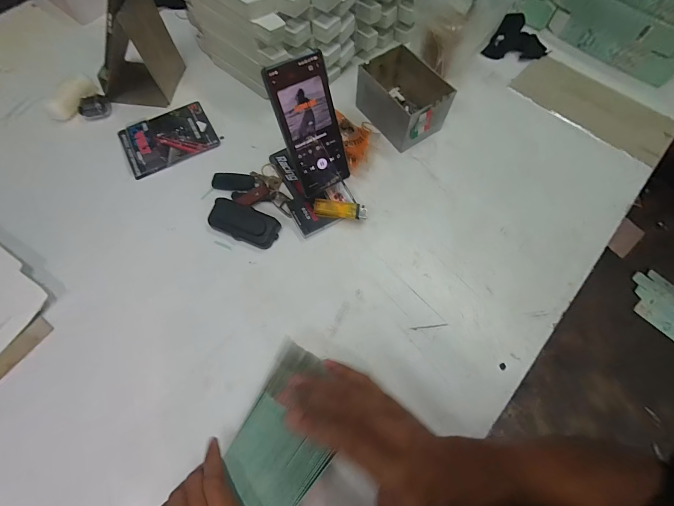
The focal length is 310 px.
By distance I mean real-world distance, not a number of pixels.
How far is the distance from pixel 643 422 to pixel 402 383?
3.472 feet

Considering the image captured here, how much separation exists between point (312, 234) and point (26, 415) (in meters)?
0.43

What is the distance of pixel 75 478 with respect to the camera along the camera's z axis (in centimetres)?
37.7

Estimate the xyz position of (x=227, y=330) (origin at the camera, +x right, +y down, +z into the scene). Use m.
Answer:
(-0.152, 0.107, 0.436)

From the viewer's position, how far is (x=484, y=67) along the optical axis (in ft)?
2.06

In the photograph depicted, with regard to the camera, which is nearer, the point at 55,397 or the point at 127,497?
the point at 127,497

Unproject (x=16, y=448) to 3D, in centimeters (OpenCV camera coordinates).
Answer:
(-39.4, 24.1, 38.7)

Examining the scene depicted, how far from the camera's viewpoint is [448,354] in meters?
0.42

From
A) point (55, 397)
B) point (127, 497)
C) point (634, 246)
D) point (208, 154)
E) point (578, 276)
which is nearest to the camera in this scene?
point (127, 497)

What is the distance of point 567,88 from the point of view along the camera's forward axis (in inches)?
25.28

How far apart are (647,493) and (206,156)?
68.6cm

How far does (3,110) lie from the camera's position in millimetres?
594

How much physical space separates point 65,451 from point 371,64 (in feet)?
2.30

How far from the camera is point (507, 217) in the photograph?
505 mm

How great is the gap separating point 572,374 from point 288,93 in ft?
3.94

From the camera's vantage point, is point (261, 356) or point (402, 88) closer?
point (261, 356)

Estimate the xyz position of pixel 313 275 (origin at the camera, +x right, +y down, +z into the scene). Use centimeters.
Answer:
(-3.5, 3.4, 46.7)

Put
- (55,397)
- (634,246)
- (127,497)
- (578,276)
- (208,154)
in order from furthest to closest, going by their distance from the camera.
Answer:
(634,246)
(208,154)
(578,276)
(55,397)
(127,497)

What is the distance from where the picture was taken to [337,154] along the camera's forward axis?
436 millimetres

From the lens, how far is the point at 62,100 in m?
0.56

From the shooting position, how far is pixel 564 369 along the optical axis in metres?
1.03
